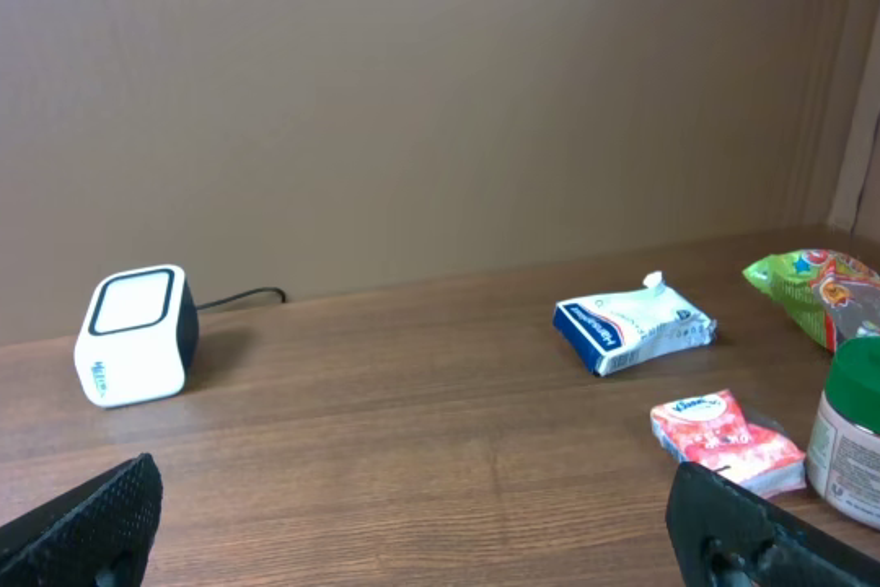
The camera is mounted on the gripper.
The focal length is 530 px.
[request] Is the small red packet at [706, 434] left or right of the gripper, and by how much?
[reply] 176 mm right
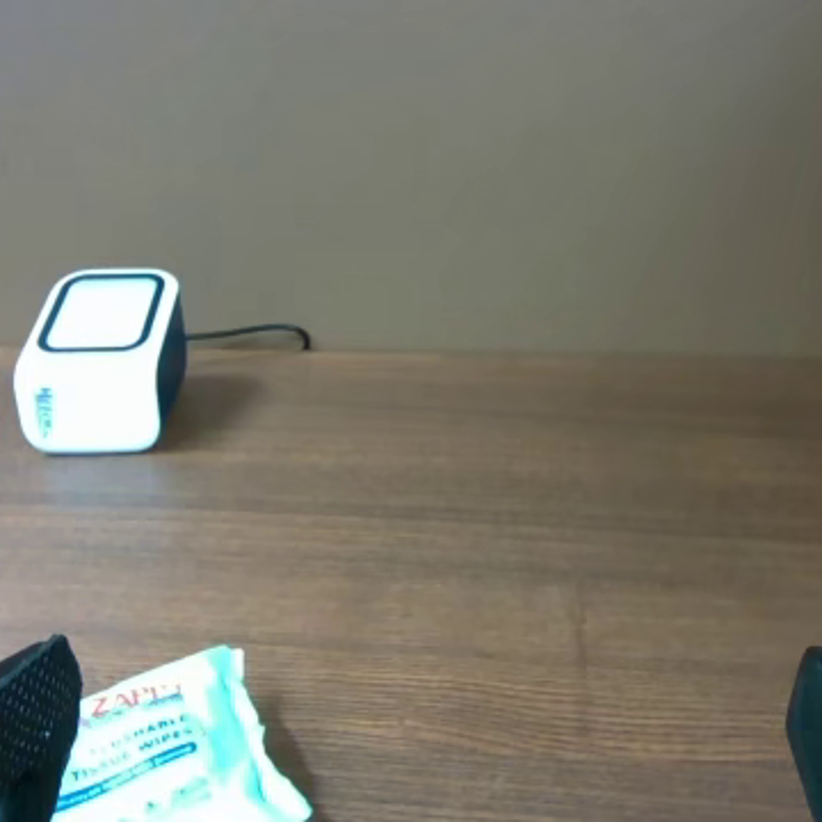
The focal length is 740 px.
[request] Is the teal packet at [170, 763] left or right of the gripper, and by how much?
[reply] 89 mm left
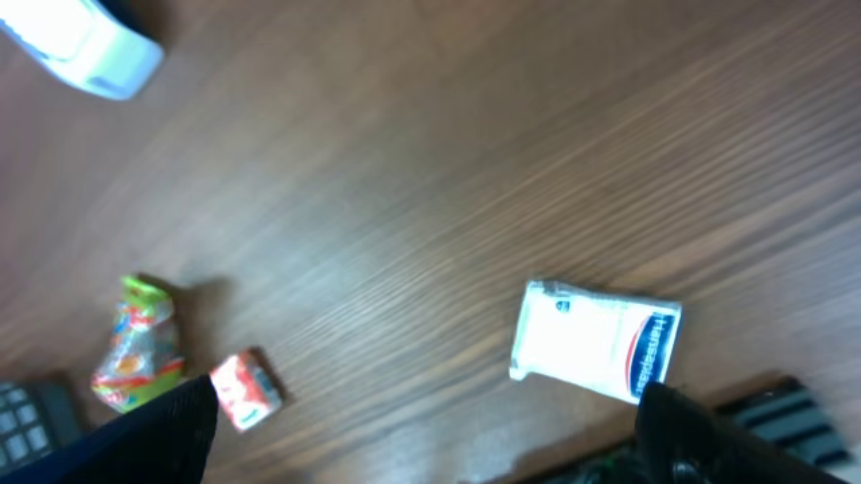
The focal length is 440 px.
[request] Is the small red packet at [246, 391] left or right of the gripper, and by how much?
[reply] 190 mm left
